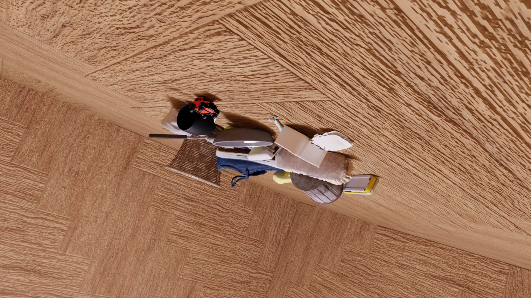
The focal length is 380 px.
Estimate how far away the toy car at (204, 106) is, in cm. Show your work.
Edge pixels: (193, 101), (219, 113)
Actual span across the line of sight ~ 7.4 cm
Span in pixels = sqrt((219 - 193)**2 + (113 - 101)**2) = 29 px
Depth = focal length * actual span / span in pixels = 380 * 7.4 / 29 = 97.0 cm
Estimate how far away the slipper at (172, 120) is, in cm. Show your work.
Edge pixels: (173, 107), (187, 135)
Actual span across the line of sight ~ 10.3 cm
Span in pixels = sqrt((187 - 173)**2 + (135 - 107)**2) = 31 px
Depth = focal length * actual span / span in pixels = 380 * 10.3 / 31 = 126.3 cm
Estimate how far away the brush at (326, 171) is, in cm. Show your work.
Edge pixels: (275, 153), (351, 174)
Actual span across the line of sight ~ 23.3 cm
Span in pixels = sqrt((351 - 275)**2 + (174 - 153)**2) = 79 px
Depth = focal length * actual span / span in pixels = 380 * 23.3 / 79 = 112.1 cm
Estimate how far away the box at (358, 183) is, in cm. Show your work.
Edge pixels: (346, 183), (376, 185)
Actual span across the line of sight ~ 10.1 cm
Span in pixels = sqrt((376 - 346)**2 + (185 - 183)**2) = 30 px
Depth = focal length * actual span / span in pixels = 380 * 10.1 / 30 = 127.9 cm
